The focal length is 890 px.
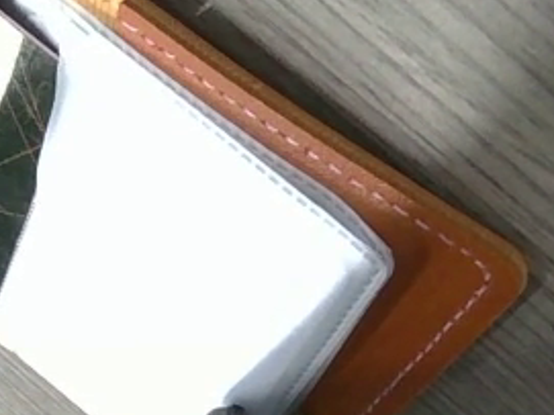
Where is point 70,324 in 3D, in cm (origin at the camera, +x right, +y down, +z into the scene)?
(-3.7, 2.1, 15.7)

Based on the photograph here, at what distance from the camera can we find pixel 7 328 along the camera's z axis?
6.77 inches

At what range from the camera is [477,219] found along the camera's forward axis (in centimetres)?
10.3

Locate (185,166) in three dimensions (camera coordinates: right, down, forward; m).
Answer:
(-0.012, -0.005, 0.116)

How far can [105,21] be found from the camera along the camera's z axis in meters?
0.112

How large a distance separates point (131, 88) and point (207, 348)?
0.145ft

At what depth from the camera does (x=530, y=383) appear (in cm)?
11.3

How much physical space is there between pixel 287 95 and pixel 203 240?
2.5cm

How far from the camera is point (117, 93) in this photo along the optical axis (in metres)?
0.115

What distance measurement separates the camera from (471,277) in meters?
0.104

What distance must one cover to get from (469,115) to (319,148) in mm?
18

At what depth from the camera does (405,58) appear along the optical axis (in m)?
0.096

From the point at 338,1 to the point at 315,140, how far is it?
0.051ft

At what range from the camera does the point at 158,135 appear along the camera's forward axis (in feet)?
0.378

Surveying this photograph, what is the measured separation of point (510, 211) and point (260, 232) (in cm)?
3.2

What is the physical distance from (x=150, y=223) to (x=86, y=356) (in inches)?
1.82

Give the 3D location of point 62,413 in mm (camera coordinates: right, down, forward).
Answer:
(-52, 50, 211)

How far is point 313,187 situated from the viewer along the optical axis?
108 millimetres
